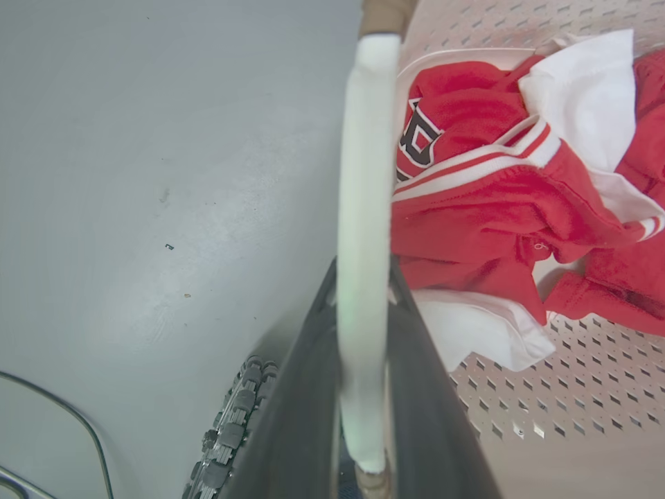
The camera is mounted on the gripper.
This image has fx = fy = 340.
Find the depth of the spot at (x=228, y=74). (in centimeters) 40.7 cm.
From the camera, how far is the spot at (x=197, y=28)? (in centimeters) 41.6 cm.
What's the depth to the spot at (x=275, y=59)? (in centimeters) 40.2 cm.
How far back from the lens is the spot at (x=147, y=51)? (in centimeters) 42.3 cm.
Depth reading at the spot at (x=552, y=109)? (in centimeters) 20.5 cm.
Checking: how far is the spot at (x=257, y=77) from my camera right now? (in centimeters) 40.1 cm.
